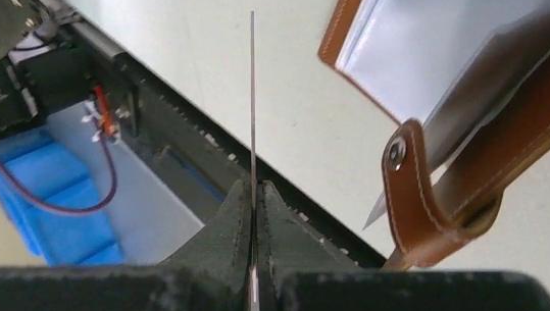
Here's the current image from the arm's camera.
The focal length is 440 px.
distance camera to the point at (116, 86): 17 in
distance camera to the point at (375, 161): 10 in
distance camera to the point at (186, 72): 13 in
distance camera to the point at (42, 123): 17 in
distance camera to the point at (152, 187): 20 in
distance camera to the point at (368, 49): 8 in
